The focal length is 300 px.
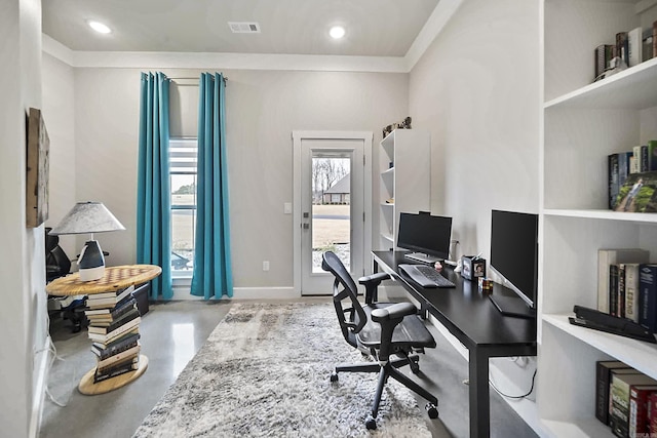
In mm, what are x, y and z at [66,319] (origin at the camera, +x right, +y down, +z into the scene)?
(-2731, 1047, 3078)

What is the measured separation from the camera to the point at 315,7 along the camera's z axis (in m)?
2.72

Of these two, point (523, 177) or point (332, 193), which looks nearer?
point (523, 177)

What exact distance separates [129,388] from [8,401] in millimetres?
642

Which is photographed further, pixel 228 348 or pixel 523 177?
pixel 228 348

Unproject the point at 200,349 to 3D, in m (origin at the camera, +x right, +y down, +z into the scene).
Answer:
(-1.06, 1.08, 2.45)

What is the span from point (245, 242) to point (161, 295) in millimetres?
1195

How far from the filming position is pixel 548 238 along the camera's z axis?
3.77ft

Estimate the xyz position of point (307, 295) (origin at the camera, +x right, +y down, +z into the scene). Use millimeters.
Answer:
(-268, 982, 3770)

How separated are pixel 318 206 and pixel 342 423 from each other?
2.51 m

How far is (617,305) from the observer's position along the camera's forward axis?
106 centimetres

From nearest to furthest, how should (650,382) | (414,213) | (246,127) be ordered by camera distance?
(650,382) < (414,213) < (246,127)

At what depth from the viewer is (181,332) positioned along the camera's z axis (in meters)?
2.79

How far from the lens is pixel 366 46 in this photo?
341 cm

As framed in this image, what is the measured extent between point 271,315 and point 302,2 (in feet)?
9.99

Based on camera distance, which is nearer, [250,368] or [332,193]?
[250,368]

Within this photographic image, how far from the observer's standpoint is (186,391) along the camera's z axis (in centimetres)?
189

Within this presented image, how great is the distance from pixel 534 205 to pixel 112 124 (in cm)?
437

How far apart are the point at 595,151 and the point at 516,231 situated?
1.73 feet

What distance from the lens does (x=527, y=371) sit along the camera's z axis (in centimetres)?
170

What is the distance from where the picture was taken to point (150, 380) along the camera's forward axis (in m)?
2.05

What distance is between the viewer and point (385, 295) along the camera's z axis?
12.4 feet

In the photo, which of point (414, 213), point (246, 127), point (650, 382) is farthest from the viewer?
point (246, 127)
